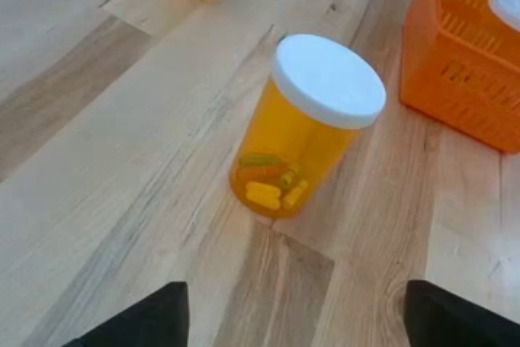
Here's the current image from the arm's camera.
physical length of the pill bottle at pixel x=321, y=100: 0.076 m
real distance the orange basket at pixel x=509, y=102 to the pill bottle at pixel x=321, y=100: 0.179 m
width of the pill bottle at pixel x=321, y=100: 0.039 m
